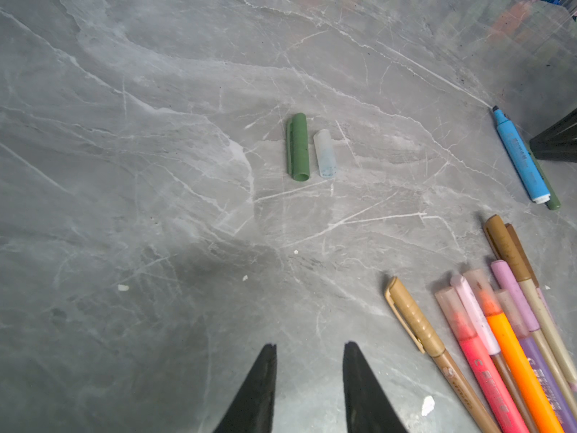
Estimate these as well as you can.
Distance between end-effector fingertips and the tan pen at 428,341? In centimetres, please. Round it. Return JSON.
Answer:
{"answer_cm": 12}
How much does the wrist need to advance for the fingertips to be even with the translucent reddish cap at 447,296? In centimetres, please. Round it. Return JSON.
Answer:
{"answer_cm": 8}
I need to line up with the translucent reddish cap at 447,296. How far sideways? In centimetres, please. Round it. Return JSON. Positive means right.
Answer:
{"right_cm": 11}
